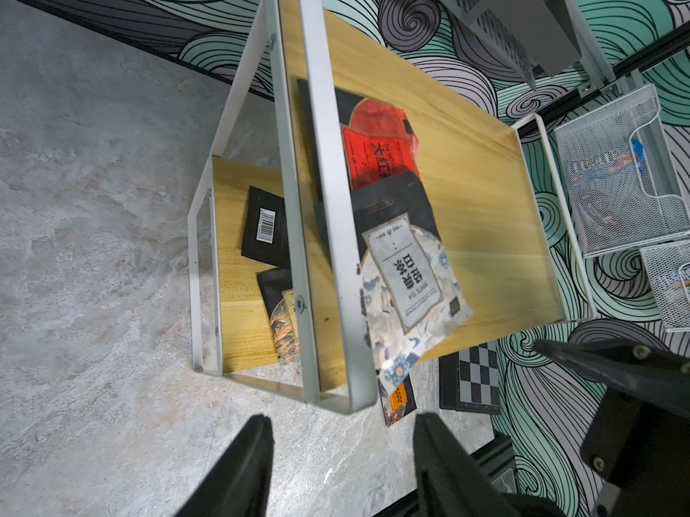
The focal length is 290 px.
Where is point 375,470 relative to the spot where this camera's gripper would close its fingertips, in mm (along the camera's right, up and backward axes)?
(53, -294, -405)

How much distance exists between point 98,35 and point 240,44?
0.189 m

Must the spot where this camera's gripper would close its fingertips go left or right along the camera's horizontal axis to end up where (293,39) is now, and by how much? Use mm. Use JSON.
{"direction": "left", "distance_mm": 27}

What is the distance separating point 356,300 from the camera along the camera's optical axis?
106 mm

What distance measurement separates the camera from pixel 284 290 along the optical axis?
0.992 feet

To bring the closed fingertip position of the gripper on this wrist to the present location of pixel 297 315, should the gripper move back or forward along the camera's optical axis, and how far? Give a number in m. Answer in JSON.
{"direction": "forward", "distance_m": 0.033}

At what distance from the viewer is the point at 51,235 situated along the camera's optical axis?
32.7 centimetres

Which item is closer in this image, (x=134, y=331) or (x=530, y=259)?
(x=530, y=259)

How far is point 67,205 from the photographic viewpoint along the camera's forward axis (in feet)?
1.122

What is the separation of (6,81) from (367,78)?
1.445 feet

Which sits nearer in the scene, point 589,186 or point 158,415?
point 158,415

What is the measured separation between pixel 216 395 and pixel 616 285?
802mm

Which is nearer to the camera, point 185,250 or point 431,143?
point 431,143

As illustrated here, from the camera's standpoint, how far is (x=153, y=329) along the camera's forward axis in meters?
0.363

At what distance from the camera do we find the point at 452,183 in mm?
217

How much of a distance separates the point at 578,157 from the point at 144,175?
80.8cm

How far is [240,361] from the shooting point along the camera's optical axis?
263 mm

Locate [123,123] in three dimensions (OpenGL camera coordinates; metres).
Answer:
(-0.302, 0.173, -0.397)

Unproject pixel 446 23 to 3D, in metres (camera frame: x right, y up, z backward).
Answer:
(0.172, 0.375, -0.502)

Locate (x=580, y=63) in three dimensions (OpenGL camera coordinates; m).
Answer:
(0.489, 0.379, -0.611)

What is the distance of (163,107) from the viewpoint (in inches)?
17.10

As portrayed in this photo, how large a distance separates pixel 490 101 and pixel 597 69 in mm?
192

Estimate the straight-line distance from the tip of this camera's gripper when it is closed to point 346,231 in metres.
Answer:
0.064

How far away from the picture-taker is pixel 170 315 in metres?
0.377

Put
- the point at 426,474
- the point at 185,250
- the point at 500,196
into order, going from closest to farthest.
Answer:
the point at 426,474, the point at 500,196, the point at 185,250

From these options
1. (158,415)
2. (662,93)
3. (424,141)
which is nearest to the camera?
(424,141)

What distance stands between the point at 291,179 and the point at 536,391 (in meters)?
0.853
